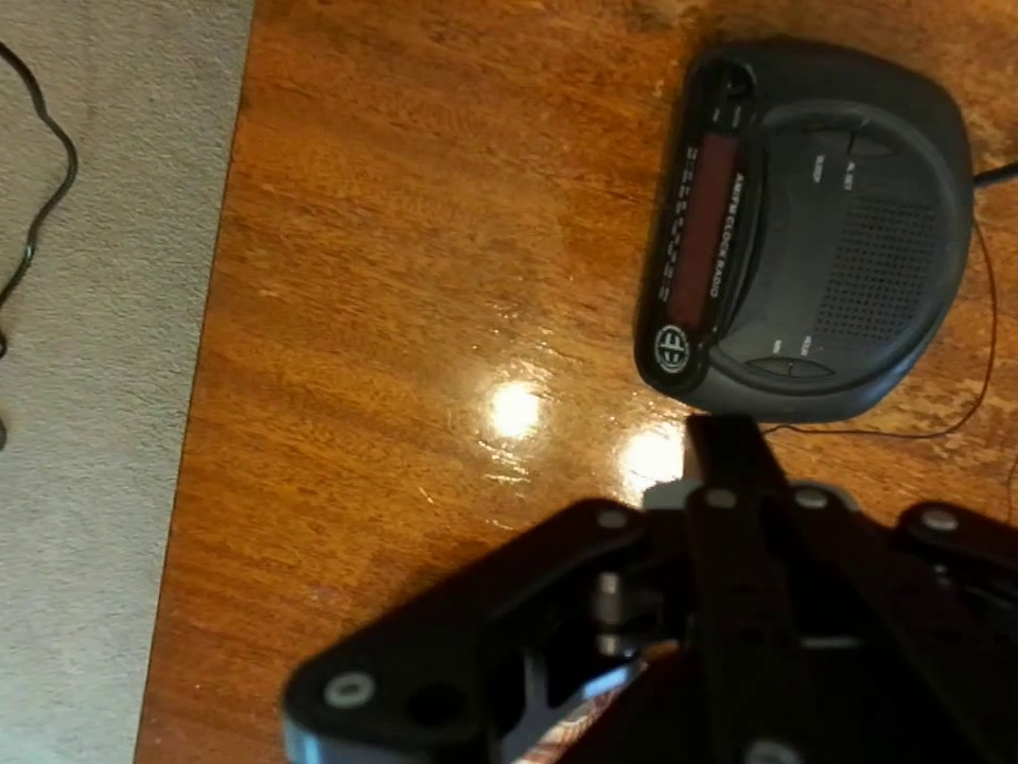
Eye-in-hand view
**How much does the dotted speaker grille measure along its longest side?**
5.0 centimetres.

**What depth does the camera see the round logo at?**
30.5 centimetres.

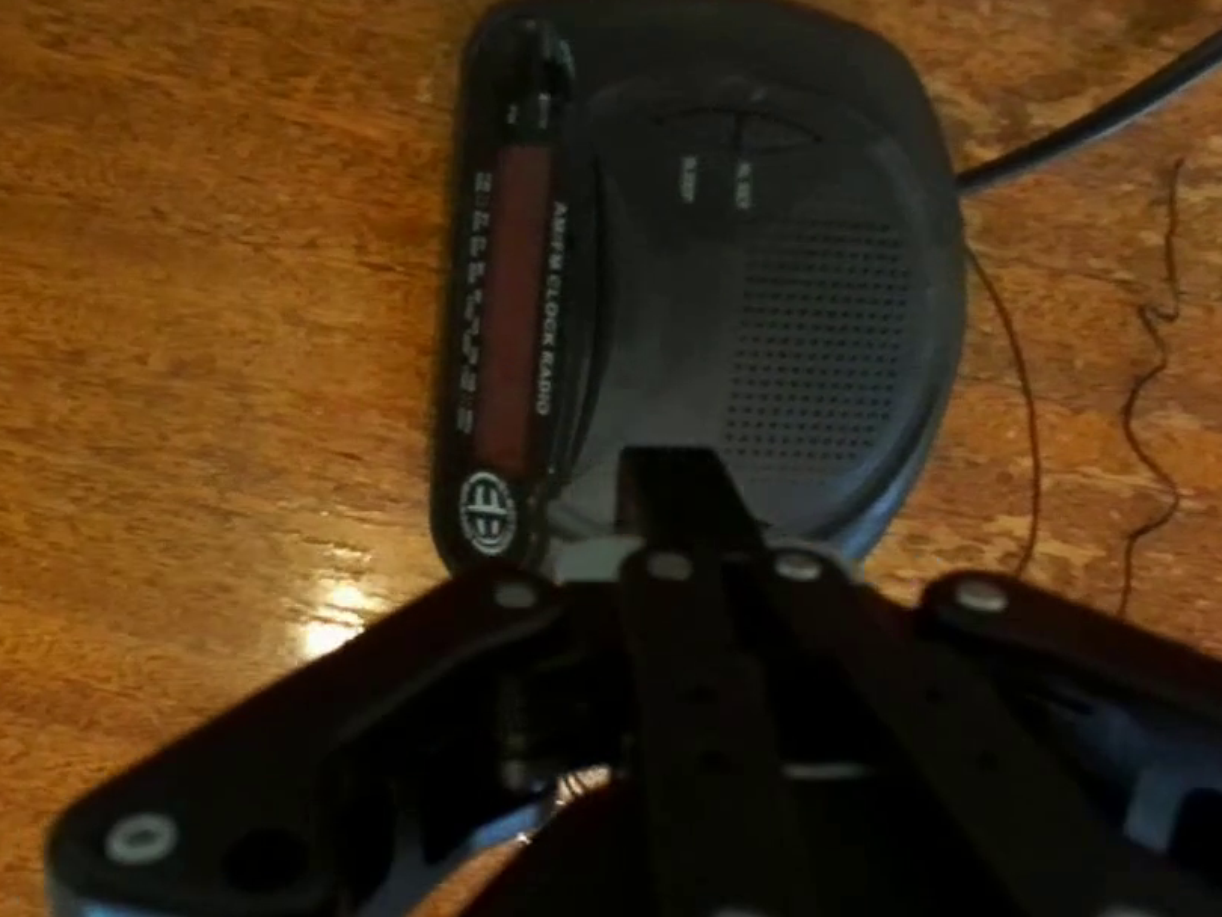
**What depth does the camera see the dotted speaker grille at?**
21.9 centimetres.

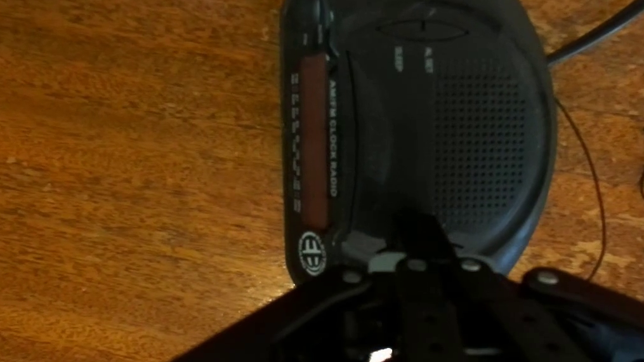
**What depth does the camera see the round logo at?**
19.6 centimetres.

